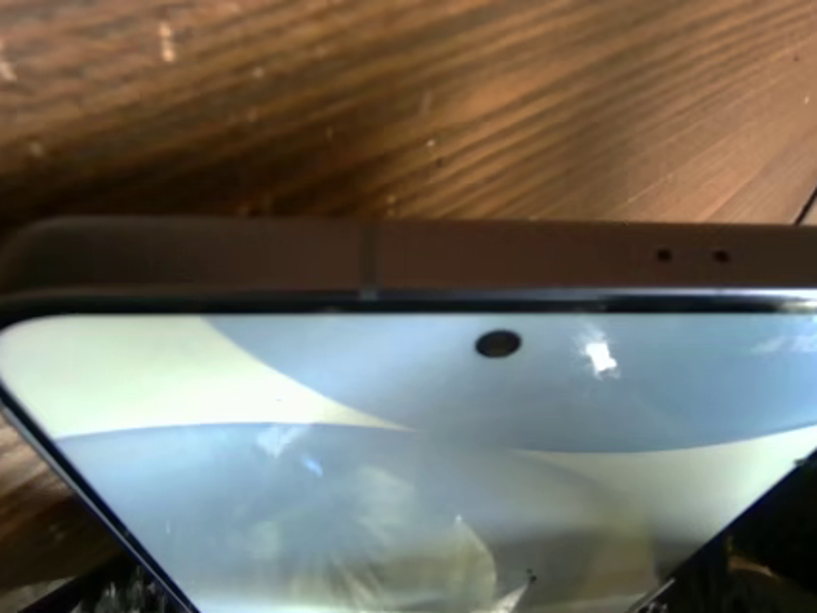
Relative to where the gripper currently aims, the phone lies 0 cm left and 4 cm up.
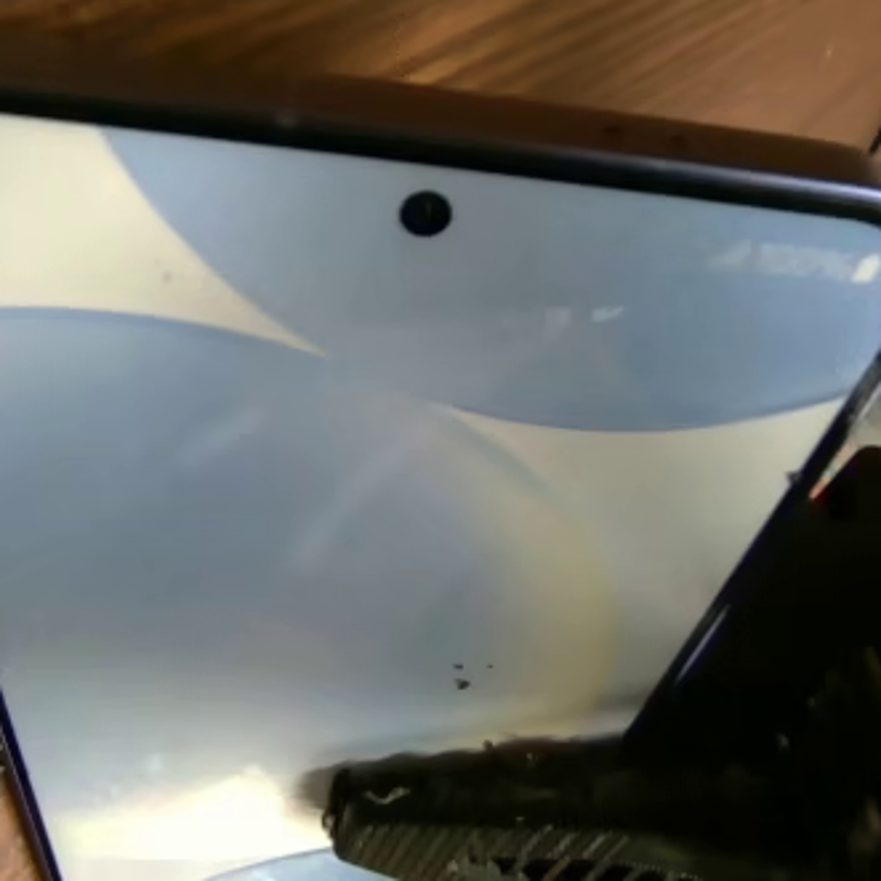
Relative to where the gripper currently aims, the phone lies 0 cm left and 4 cm up.
